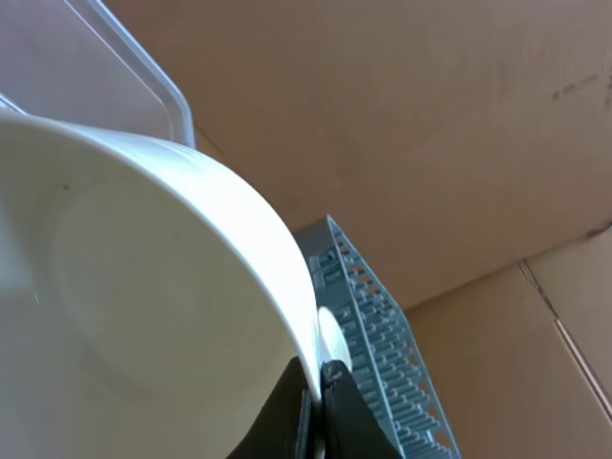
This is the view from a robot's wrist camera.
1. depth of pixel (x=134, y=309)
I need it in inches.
5.4 in or so.
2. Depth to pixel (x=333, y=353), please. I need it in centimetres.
Roughly 43.4 cm from the viewpoint.
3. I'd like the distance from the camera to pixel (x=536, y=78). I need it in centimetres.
I'd estimate 67.1 cm.
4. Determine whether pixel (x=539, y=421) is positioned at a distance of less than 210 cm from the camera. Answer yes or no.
Yes.
